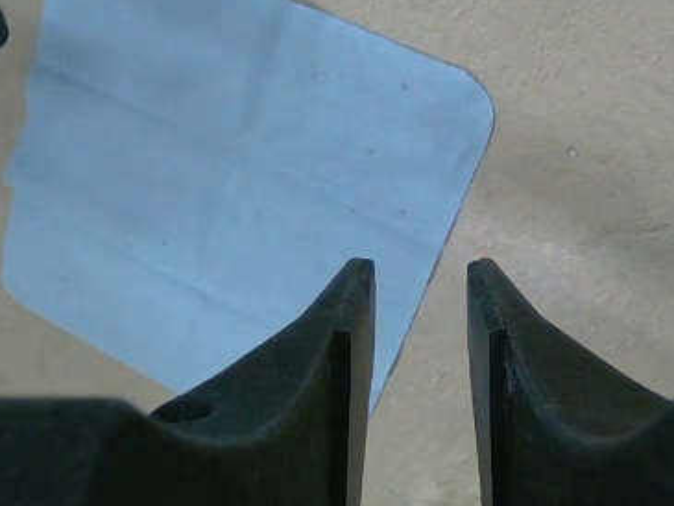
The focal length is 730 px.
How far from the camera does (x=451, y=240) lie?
197 mm

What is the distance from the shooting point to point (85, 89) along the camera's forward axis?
0.736ft

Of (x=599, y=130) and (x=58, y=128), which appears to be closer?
(x=599, y=130)

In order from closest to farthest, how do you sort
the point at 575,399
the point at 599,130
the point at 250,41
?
the point at 575,399 → the point at 599,130 → the point at 250,41

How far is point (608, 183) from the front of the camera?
0.574 ft

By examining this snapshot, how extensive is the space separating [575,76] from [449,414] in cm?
10.6

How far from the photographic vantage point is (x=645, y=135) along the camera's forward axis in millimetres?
167

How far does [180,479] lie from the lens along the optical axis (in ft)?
0.148

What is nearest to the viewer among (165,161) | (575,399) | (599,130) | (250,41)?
(575,399)

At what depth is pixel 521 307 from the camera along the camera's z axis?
11.3 centimetres

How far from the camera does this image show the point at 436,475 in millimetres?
228

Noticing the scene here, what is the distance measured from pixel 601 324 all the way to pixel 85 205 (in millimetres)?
162

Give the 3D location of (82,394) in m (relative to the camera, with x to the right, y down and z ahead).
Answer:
(-0.089, 0.049, 0.273)

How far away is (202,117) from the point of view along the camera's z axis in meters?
0.212

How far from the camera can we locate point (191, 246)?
0.757 ft

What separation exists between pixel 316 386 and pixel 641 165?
12.1cm

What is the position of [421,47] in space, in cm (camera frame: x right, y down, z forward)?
(2.2, -5.2, 18.0)

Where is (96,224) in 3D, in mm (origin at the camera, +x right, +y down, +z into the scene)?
(-76, -10, 242)

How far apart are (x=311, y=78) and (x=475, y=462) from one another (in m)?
0.123

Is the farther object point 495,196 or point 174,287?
point 174,287

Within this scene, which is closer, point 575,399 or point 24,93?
point 575,399

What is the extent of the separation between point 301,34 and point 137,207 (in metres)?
0.080

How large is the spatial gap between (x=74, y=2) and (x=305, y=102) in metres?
0.076
